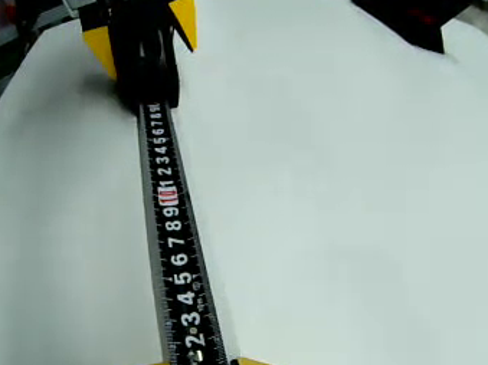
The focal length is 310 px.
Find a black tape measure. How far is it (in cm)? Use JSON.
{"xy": [197, 359], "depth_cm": 11.3}
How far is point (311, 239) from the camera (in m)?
0.157
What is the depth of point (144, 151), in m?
0.193
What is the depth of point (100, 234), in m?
0.169
